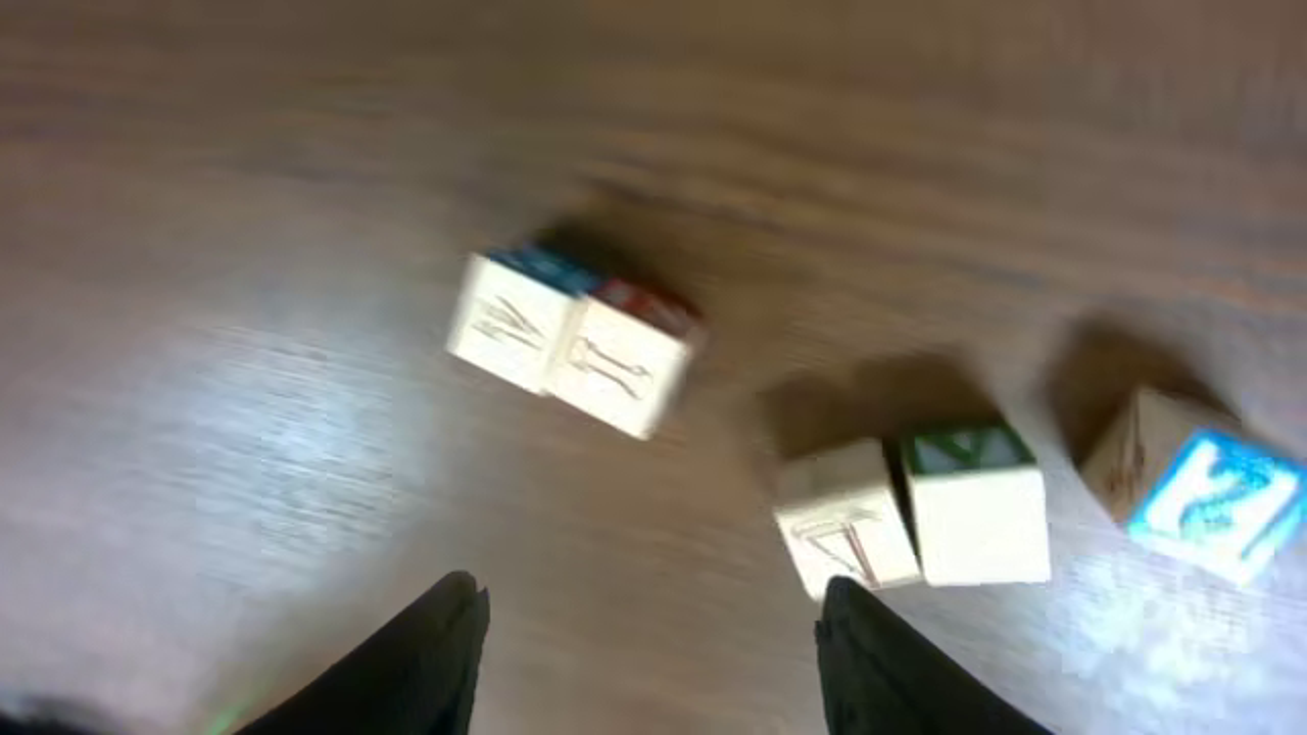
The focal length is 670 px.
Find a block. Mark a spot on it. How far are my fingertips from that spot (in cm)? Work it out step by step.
Where the fingertips would meet: at (646, 609), depth: about 9.5 cm
Block: at (973, 472), depth: about 16.2 cm
Forward = object depth - fingertip depth = 16.2 - 9.5 = 6.7 cm
Right of the fingertips: about 8.0 cm
Down from the fingertips: about -0.8 cm
Distance = sqrt(forward^2 + right^2 + down^2) = sqrt(6.7^2 + 8.0^2 + (-0.8)^2) = 10.5 cm
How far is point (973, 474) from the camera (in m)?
0.161
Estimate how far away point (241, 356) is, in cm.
24.5
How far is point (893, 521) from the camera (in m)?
0.170
